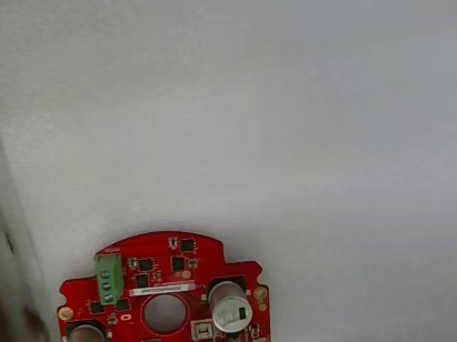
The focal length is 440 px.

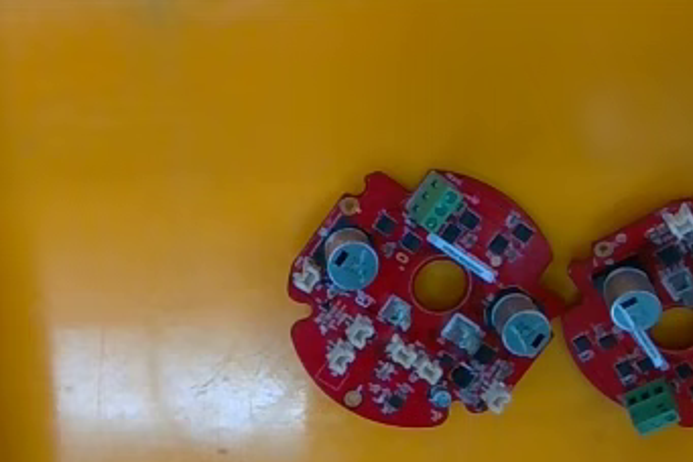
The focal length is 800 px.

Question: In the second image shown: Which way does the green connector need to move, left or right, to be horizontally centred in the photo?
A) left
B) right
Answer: A

